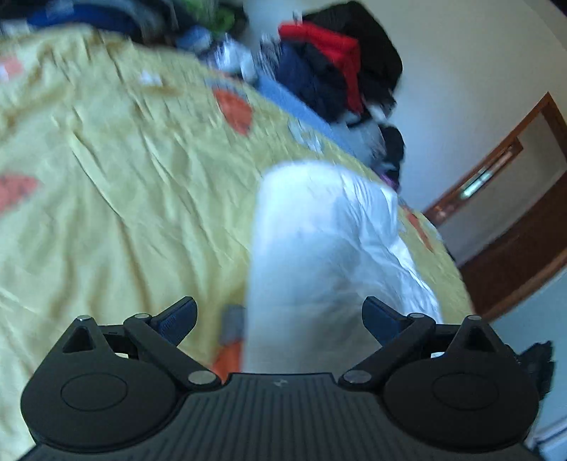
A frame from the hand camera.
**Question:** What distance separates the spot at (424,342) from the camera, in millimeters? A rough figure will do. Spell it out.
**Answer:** Seventy-eight millimetres

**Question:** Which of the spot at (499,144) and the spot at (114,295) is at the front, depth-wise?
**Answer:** The spot at (114,295)

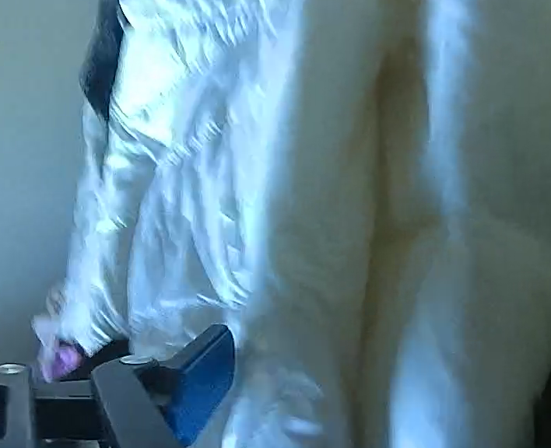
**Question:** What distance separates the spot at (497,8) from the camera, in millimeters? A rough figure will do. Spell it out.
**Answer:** One hundred two millimetres

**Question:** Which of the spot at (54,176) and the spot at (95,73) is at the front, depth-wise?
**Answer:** The spot at (95,73)

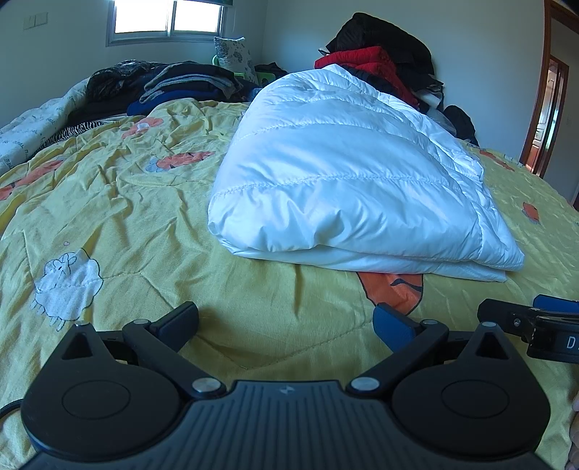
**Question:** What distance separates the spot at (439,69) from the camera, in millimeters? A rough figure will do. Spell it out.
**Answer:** One thousand five hundred twenty-two millimetres

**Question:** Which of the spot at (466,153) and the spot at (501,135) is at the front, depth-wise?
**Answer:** The spot at (466,153)

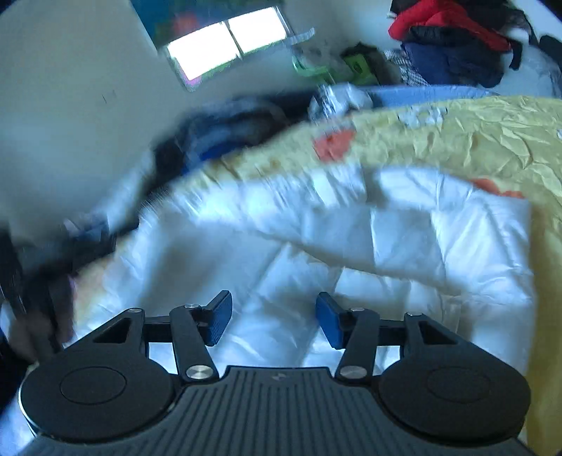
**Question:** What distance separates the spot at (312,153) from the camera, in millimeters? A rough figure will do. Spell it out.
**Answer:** Four hundred fifty-three millimetres

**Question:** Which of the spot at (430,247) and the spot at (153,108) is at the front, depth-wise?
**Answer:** The spot at (430,247)

